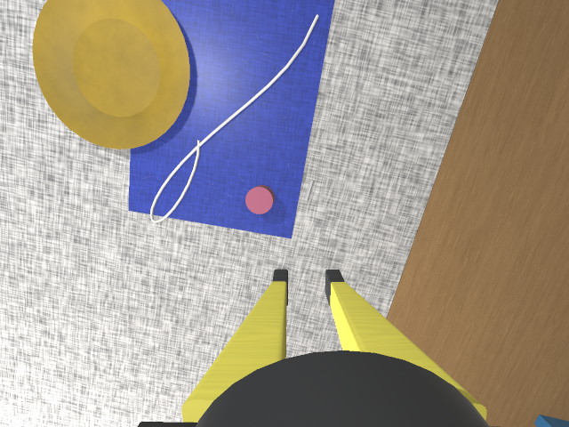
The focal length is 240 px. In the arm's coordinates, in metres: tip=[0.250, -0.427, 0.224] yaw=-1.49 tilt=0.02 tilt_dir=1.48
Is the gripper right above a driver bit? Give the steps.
Driver bit: pixel (308, 189)
Going straight down, the gripper lands at: (297, 206)
Offset right in the image: about 0.020 m
Offset up in the image: about 0.031 m
Image right, in the arm's axes = (cos(yaw), sin(yaw)) = (cos(-1.49), sin(-1.49)) = (0.081, -0.997)
Image up, in the arm's axes = (-sin(yaw), cos(yaw)) = (0.997, 0.081)
Move = offset right * image right + offset up * image up = 0.020 * (0.081, -0.997) + 0.031 * (0.997, 0.081) = (0.033, -0.017) m
Goal = tip + move = (0.250, -0.427) + (0.033, -0.017) = (0.283, -0.444) m
Length of the move = sqrt(0.033^2 + (-0.017)^2) = 0.037 m
Lined up (within 0.02 m)? 0.037 >= 0.02, so no
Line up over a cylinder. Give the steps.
Cylinder: pixel (260, 199)
Going straight down, the gripper lands at: (297, 206)
Offset right in the image: about -0.063 m
Offset up in the image: about 0.017 m
Image right, in the arm's axes = (cos(yaw), sin(yaw)) = (cos(-1.49), sin(-1.49)) = (0.081, -0.997)
Image up, in the arm's axes = (-sin(yaw), cos(yaw)) = (0.997, 0.081)
Move = offset right * image right + offset up * image up = -0.063 * (0.081, -0.997) + 0.017 * (0.997, 0.081) = (0.012, 0.064) m
Goal = tip + move = (0.250, -0.427) + (0.012, 0.064) = (0.262, -0.363) m
Length of the move = sqrt(0.012^2 + 0.064^2) = 0.065 m
Lined up before the move (within 0.02 m)? 0.065 >= 0.02, so no
